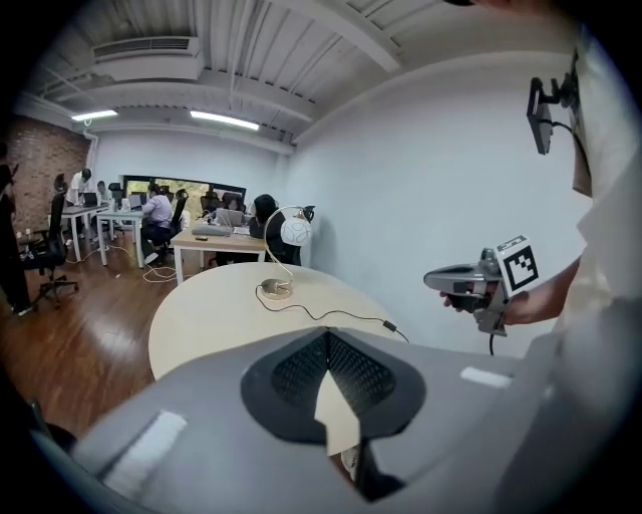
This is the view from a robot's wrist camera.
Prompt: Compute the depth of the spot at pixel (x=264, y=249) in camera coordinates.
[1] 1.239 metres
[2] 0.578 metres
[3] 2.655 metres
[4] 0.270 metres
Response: 1

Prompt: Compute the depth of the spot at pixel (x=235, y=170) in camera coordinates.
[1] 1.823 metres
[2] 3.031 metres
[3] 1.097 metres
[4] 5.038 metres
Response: 2

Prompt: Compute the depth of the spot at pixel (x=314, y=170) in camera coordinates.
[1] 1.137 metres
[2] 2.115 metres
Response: 2

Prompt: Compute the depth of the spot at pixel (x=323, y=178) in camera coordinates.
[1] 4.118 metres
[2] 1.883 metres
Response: 2

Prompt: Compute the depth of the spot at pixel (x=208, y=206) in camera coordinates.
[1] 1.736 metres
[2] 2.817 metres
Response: 2

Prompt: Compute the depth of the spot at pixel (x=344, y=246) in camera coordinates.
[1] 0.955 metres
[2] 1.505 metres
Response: 2

